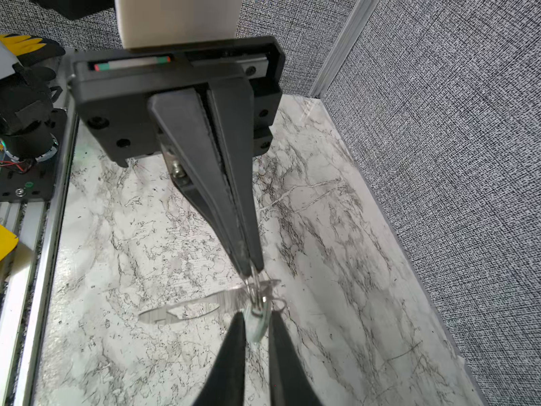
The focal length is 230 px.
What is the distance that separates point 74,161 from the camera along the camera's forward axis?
1.326 feet

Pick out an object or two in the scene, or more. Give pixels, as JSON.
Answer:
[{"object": "teal-tagged key", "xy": [256, 329]}]

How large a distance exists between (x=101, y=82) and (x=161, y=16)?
0.130 feet

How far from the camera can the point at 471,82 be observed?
0.484m

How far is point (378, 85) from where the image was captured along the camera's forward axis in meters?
0.671

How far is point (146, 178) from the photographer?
441 mm

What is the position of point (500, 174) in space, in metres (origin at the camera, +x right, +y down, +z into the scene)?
(0.443, -0.052, 0.462)

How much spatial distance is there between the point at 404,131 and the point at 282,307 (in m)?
0.525

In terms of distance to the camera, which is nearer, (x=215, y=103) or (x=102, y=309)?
(x=215, y=103)

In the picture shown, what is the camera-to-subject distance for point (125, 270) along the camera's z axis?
0.354m

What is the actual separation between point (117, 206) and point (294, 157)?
43.1 cm

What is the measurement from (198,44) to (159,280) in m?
0.351

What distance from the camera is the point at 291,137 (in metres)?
0.665

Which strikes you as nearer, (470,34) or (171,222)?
(171,222)

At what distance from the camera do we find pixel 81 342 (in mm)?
297

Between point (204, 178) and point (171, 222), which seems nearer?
point (204, 178)

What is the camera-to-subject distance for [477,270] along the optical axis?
504 mm

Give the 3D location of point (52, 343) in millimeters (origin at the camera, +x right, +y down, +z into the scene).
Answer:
(-283, 171, 286)
